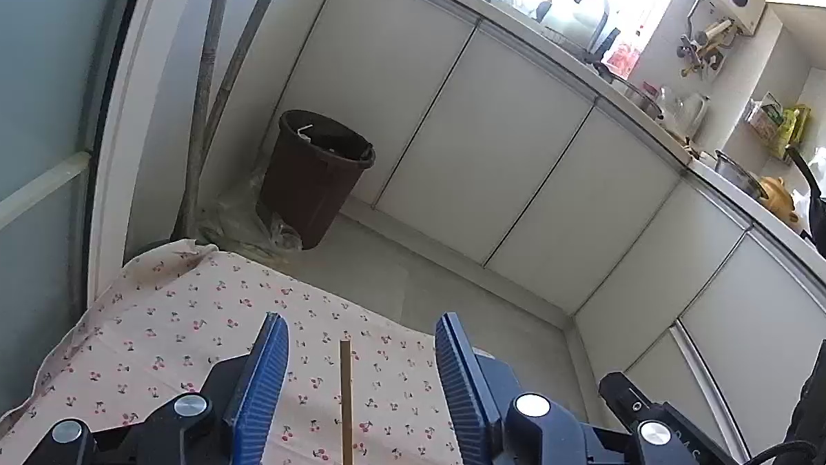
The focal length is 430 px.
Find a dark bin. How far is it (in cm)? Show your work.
Pixel: (313, 176)
Edges: (272, 154), (345, 200)
Size in pixels = sqrt((345 - 272)**2 + (200 - 154)**2) = 86 px
Physical size ~ 21.6 cm
Distance from the camera = focal length * physical size / size in pixels = 430 * 21.6 / 86 = 108.0 cm
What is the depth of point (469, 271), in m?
1.355
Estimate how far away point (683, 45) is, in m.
1.317
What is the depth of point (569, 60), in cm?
100.7
